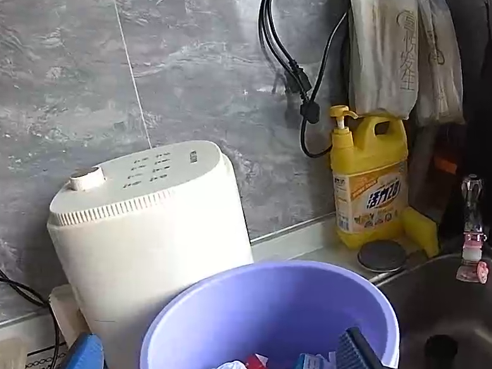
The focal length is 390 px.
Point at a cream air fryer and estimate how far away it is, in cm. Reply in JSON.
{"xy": [145, 223], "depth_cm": 33.9}
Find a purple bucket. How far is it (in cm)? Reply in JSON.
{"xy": [279, 311], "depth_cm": 37.4}
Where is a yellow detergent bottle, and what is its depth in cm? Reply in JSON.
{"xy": [367, 160], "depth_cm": 57.2}
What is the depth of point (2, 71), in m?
0.444
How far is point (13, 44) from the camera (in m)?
0.435
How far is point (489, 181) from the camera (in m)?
0.543
